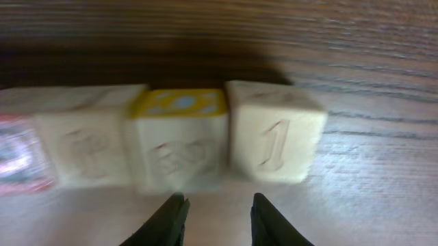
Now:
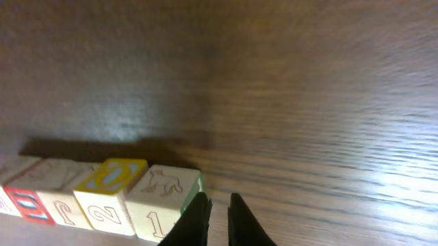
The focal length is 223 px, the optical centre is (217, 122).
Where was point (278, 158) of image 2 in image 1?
[389, 56]
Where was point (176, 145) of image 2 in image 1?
[263, 45]
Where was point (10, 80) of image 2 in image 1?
out of view
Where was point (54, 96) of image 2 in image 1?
out of view
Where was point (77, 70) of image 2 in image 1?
out of view
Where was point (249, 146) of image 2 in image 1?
[361, 41]
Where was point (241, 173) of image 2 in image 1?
[339, 82]
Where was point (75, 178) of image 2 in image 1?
[91, 97]
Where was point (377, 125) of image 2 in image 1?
out of view
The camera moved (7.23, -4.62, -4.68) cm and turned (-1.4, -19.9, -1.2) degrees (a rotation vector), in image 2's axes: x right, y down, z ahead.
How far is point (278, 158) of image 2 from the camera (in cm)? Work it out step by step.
In image 1: (389, 56)
Lens distortion: small
With the camera's turn undone = (389, 56) rotated by (1.4, 19.9, 1.2) degrees = (574, 23)
Shift in x = 574 − 278 = 296 px
Pixels from centre = 574 − 217 = 357 px
Depth = (focal length × move right − pixels from centre × move ahead) / shift = (223 × 7.23 − 357 × (-4.68)) / 296 = (1612.29 − (-1670.76)) / 296 = 3283.05 / 296 = 11.1 cm
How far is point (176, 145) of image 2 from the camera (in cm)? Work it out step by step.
In image 1: (263, 45)
Lens distortion: small
With the camera's turn undone = (263, 45) rotated by (1.4, 19.9, 1.2) degrees = (357, 29)
Shift in x = 357 − 176 = 181 px
Pixels from centre = 357 − 217 = 140 px
Depth = (focal length × move right − pixels from centre × move ahead) / shift = (223 × 7.23 − 140 × (-4.68)) / 181 = (1612.29 − (-655.2)) / 181 = 2267.49 / 181 = 12.5 cm
